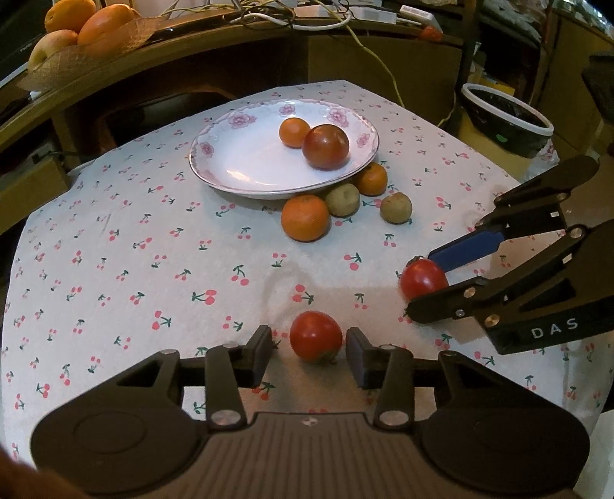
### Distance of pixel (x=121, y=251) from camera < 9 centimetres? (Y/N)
N.

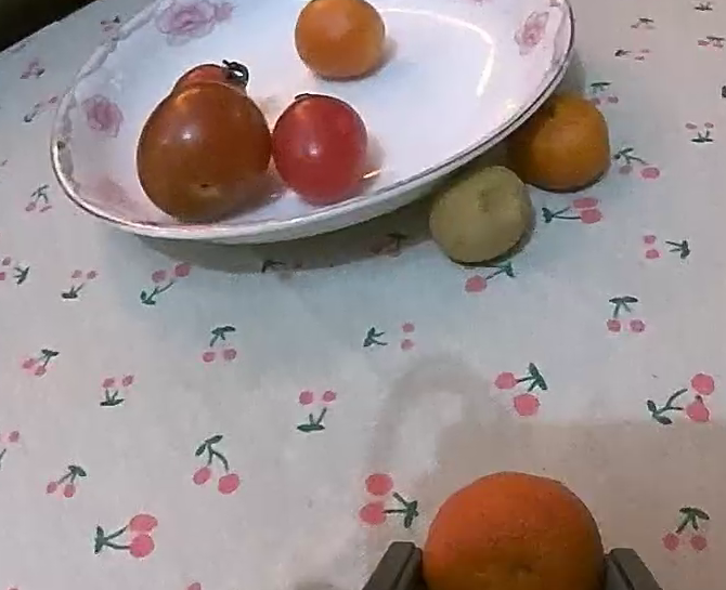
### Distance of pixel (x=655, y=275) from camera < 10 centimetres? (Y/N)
N.

